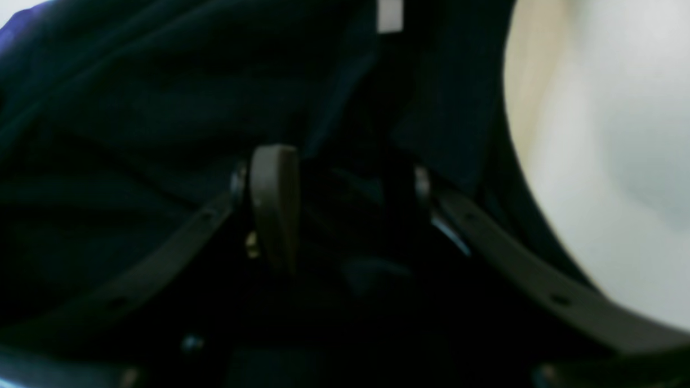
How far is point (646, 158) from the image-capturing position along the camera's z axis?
11.0 centimetres

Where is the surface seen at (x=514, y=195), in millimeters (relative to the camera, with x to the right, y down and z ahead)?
(56, 1, 103)

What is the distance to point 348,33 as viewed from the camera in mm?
117

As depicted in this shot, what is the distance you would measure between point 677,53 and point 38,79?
0.266 meters

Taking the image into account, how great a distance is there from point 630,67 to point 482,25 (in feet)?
0.190

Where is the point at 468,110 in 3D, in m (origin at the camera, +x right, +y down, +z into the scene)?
(0.043, -0.029, 0.107)

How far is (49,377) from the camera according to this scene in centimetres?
4.2

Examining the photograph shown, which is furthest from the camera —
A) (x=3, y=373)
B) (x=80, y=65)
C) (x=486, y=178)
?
(x=80, y=65)

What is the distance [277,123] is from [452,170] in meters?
0.068

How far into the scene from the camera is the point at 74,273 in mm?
127

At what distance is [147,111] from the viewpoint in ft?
0.410

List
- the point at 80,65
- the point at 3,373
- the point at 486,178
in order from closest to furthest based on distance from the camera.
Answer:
the point at 3,373, the point at 486,178, the point at 80,65

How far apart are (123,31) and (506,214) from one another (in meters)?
0.170

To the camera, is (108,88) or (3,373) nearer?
(3,373)

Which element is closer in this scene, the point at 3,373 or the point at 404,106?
the point at 3,373

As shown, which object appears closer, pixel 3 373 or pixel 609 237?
pixel 3 373

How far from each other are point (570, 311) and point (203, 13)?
149 mm

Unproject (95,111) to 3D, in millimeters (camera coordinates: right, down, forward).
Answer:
(-104, -34, 126)

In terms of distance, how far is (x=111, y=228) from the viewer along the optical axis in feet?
0.419

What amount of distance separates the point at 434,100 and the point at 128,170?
125mm

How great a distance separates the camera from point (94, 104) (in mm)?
126

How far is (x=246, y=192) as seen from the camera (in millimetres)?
85

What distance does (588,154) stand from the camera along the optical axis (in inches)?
4.44
